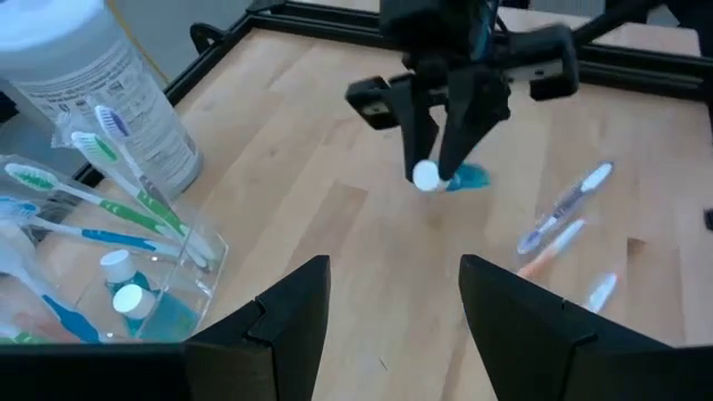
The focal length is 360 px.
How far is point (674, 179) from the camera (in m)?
0.41
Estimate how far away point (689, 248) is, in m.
0.36
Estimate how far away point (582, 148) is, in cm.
45.1
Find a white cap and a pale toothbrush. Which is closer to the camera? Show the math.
White cap: at (135, 301), depth ≈ 28.2 cm
Pale toothbrush: at (18, 211), depth ≈ 24.6 cm
Depths: 24.6 < 28.2
Answer: pale toothbrush
